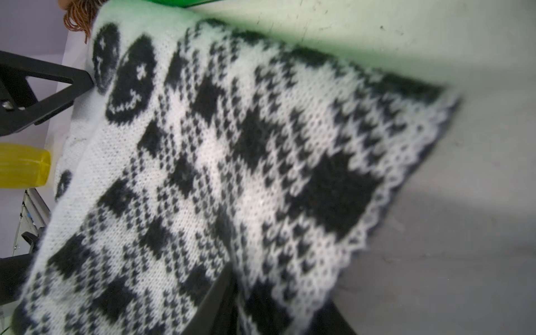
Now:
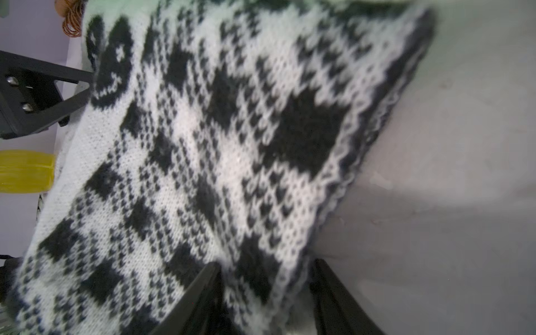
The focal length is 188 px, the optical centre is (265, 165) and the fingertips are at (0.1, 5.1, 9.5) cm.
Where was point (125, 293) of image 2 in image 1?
[137, 311]
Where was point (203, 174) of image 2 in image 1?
[224, 205]
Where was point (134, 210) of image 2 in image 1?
[150, 228]
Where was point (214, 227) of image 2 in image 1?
[234, 255]
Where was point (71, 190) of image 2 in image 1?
[82, 204]
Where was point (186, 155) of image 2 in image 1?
[209, 184]
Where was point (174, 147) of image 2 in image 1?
[196, 174]
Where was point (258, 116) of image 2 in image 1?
[288, 165]
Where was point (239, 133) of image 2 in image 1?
[265, 176]
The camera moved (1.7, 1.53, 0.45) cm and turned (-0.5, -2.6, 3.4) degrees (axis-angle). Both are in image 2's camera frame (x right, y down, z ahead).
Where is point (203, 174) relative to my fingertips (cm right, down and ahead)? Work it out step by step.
Same point in image 1: (224, 205)
Lens distortion: small
Corrected for the turn = (224, 205) rotated by (0.5, 2.6, -3.4) degrees = (235, 205)
Shift in x = 235 − 203 = 32 px
Pixels from centre = 235 − 265 = -30 px
Depth = (focal length × move right − pixels from centre × move ahead) / shift = (188 × 1.7 − (-30) × 0.45) / 32 = (319.6 − (-13.5)) / 32 = 333.1 / 32 = 10.4 cm
Right of the camera = (x − centre x) × depth / focal length = (203 − 265) × 10.4 / 188 = -3.4 cm
Down from the camera = (y − centre y) × depth / focal length = (174 − 165) × 10.4 / 188 = 0.5 cm
Offset = (right, down, depth) − fingertips = (-3.4, 0.5, 10.4) − (0.1, 5.1, 9.5) = (-3.5, -4.6, 0.9) cm
Between the fingers? no
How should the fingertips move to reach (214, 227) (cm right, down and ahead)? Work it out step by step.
Same point in image 1: (234, 255)
Lens distortion: small
Corrected for the turn = (234, 255) rotated by (0.5, 2.6, -3.4) degrees = (248, 254)
Shift in x = 248 − 214 = 34 px
Pixels from centre = 248 − 265 = -17 px
Depth = (focal length × move right − pixels from centre × move ahead) / shift = (188 × 1.7 − (-17) × 0.45) / 34 = (319.6 − (-7.65)) / 34 = 327.25 / 34 = 9.6 cm
Right of the camera ≈ -2.6 cm
Down from the camera ≈ 3.0 cm
Offset = (right, down, depth) − fingertips = (-2.6, 3.0, 9.6) − (0.1, 5.1, 9.5) = (-2.7, -2.1, 0.1) cm
Between the fingers? maybe
